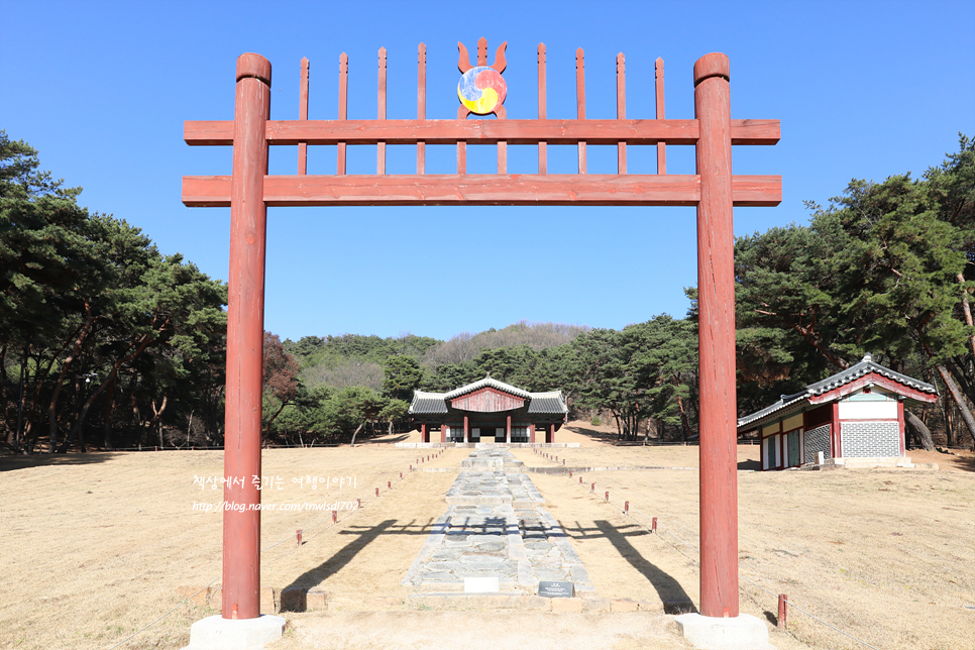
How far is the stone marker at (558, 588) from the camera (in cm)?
639.8
